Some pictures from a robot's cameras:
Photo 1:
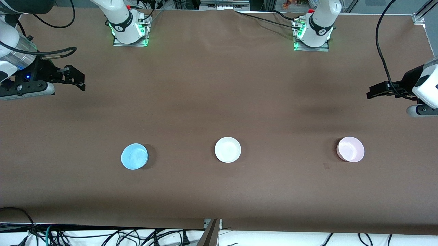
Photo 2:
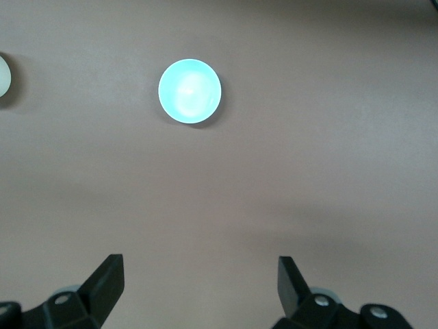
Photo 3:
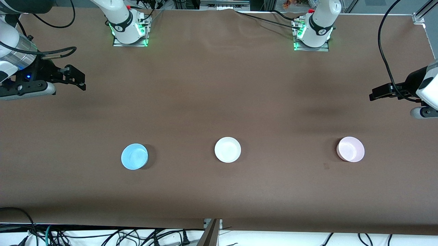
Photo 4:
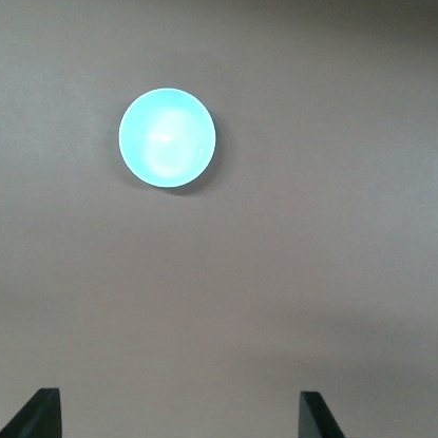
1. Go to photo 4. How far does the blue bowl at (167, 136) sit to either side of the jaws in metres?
left by 0.042
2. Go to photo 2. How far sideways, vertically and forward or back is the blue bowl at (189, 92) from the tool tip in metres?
left by 0.047, up by 0.163 and forward by 0.389
